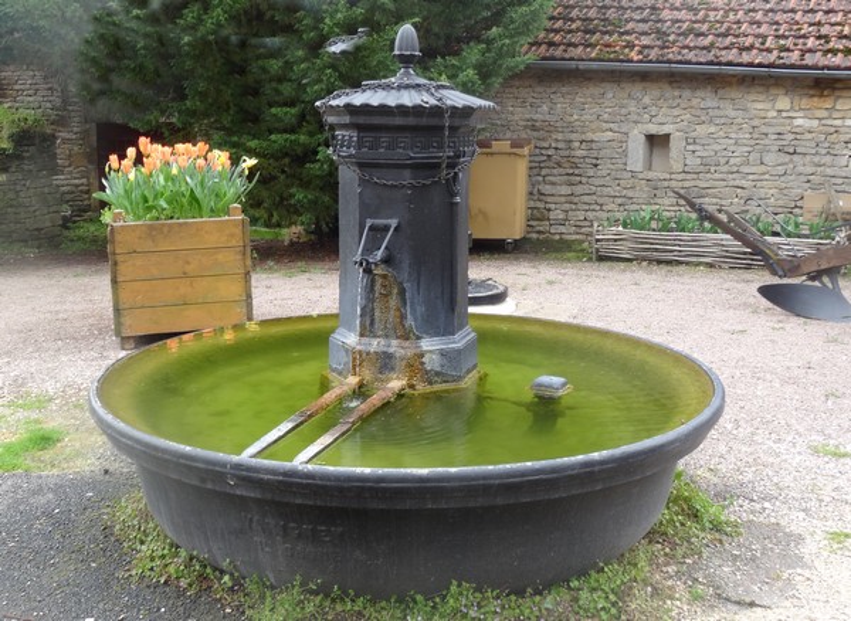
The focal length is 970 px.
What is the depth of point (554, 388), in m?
4.301
